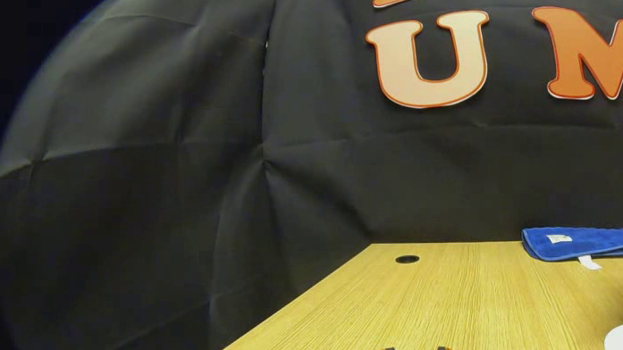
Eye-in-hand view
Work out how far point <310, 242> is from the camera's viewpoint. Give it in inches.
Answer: Estimated at 32 inches.
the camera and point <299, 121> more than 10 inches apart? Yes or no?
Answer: yes
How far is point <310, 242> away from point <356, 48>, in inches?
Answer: About 25 inches.
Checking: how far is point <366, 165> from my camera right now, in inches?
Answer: About 29 inches.
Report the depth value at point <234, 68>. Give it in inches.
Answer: It's about 28 inches away.
